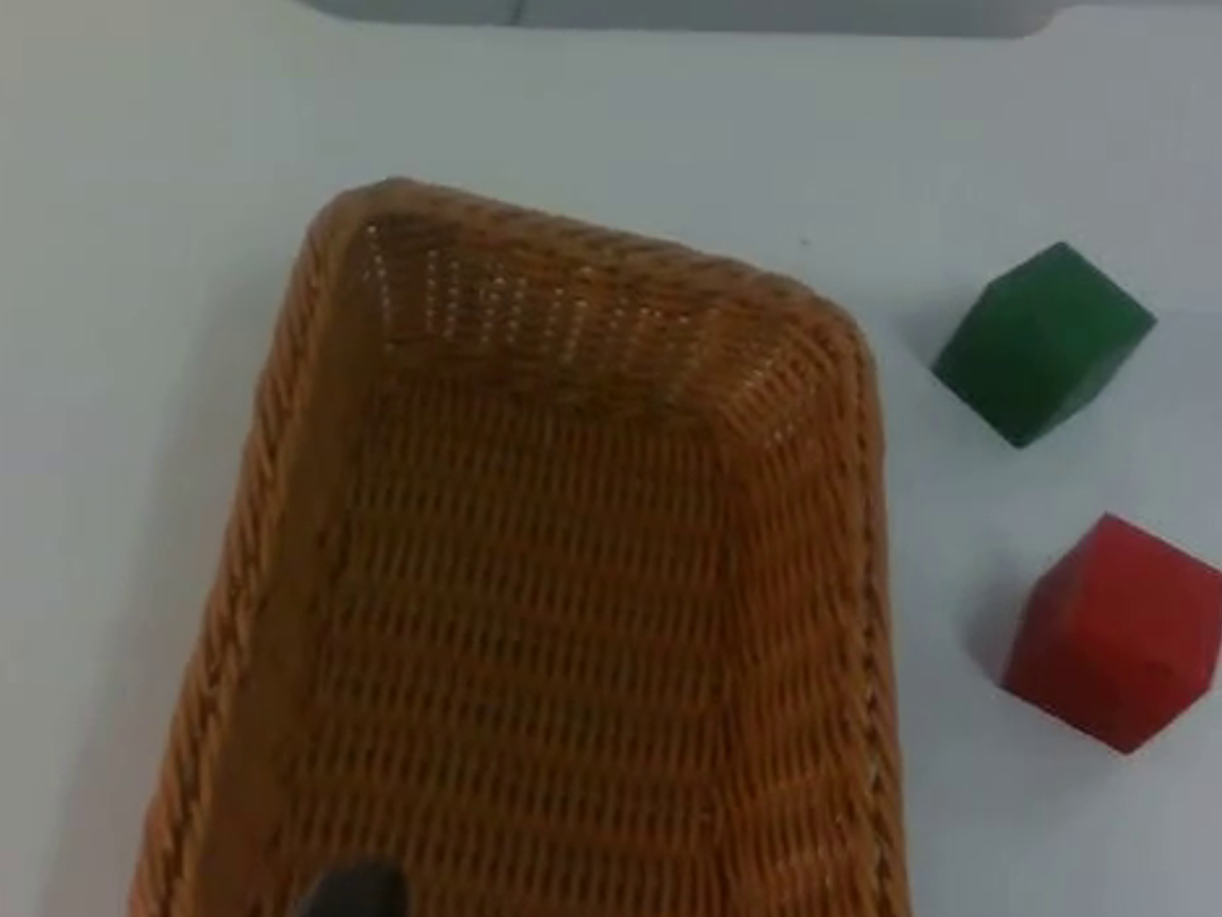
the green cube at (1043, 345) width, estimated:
7 centimeters
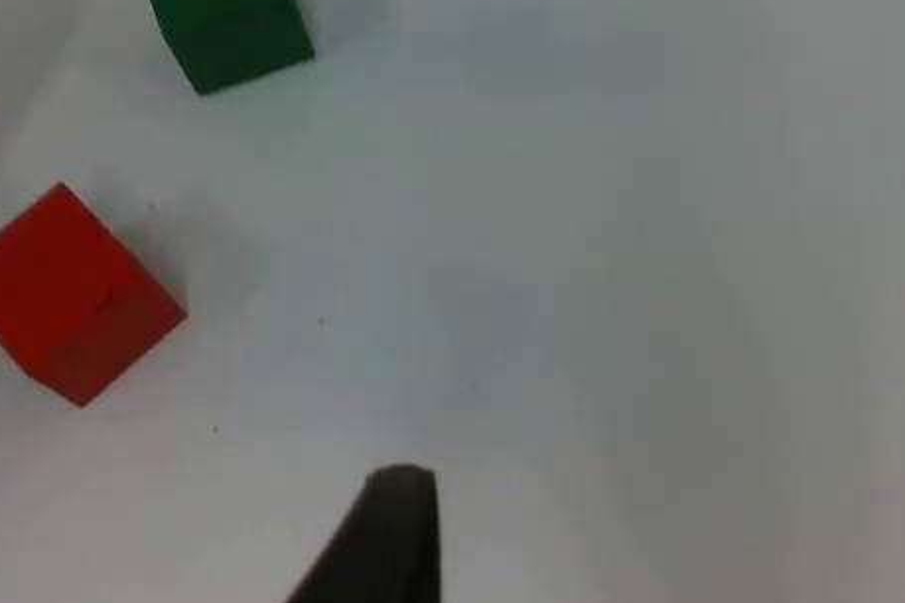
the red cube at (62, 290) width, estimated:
6 centimeters
